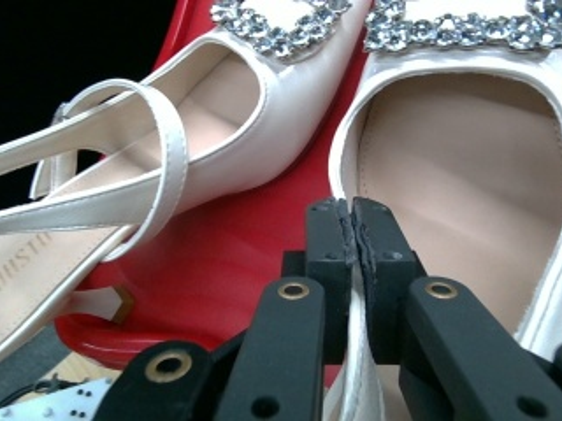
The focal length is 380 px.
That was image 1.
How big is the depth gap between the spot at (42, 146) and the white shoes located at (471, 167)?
approximately 2.7 cm
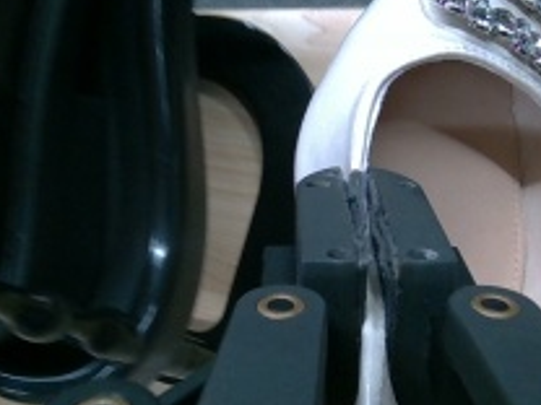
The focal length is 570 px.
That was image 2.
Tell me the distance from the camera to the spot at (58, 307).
approximately 16.3 cm
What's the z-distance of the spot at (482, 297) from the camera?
approximately 7.3 cm
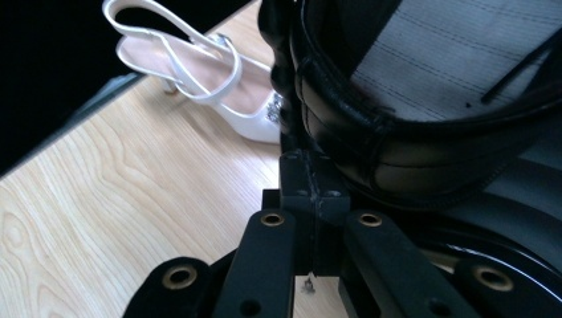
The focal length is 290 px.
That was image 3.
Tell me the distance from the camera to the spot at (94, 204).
approximately 28.2 cm
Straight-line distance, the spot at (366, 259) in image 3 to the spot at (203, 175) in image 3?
approximately 23.9 cm
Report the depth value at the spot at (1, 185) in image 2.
approximately 17.6 cm
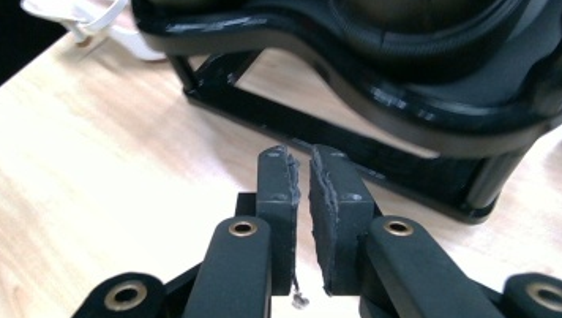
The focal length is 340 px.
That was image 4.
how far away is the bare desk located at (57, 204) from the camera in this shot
approximately 29.7 cm
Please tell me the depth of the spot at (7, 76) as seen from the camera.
approximately 44.5 cm
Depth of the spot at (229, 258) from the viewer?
approximately 6.3 cm
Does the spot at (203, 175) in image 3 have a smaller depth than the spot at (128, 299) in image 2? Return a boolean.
false
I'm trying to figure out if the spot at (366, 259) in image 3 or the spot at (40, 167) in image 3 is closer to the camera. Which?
the spot at (366, 259) in image 3
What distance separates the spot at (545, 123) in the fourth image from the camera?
approximately 13.5 cm
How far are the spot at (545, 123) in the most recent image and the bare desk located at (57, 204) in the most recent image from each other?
approximately 34.5 cm
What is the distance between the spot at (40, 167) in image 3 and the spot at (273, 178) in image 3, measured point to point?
approximately 26.0 cm
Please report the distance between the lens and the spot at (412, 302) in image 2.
approximately 7.9 cm
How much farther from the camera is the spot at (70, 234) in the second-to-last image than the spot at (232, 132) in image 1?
9.3 cm
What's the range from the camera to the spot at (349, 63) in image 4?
approximately 16.2 cm
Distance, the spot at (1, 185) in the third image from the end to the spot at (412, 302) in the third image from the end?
approximately 14.1 cm
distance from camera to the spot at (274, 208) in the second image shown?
approximately 30.7 cm
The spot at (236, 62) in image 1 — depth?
approximately 18.1 cm
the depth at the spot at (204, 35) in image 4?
approximately 20.4 cm
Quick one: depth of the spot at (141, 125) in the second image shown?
approximately 19.1 cm
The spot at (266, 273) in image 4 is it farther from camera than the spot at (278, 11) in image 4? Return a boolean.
false
